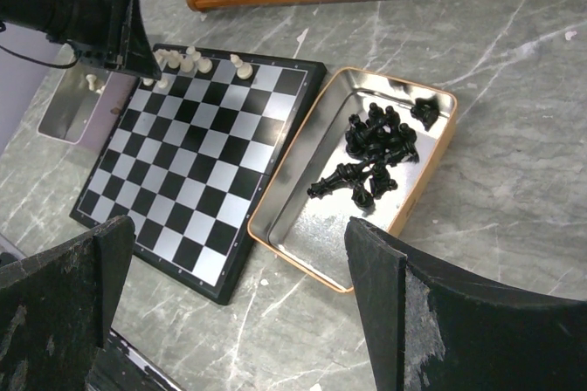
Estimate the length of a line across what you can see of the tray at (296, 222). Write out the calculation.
Physical size ≈ 20.4 cm
Edge pixels: (300, 268), (405, 80)
Size in the image = sqrt((405 - 300)^2 + (268 - 80)^2) = 215 px
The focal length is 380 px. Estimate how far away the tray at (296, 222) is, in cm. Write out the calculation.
Distance = focal length * physical size / size in the image = 380 * 20.4 / 215 = 36.1 cm
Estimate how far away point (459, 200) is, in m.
0.329
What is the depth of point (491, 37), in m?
0.363
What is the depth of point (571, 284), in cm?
27.7
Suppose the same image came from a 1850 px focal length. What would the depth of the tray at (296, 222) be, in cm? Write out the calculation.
Distance = focal length * physical size / size in the image = 1850 * 20.4 / 215 = 175.5 cm
